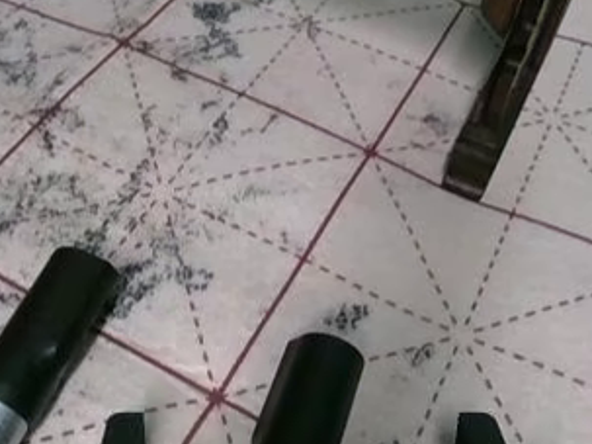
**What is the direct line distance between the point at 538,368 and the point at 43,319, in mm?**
131 mm.

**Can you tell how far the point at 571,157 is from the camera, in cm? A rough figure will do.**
27 cm.

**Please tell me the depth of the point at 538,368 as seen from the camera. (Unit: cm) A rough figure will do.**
21 cm.

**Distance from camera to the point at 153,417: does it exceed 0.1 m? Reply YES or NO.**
YES.

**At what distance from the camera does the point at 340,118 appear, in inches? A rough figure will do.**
11 in.

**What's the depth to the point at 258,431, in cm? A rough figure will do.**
18 cm.

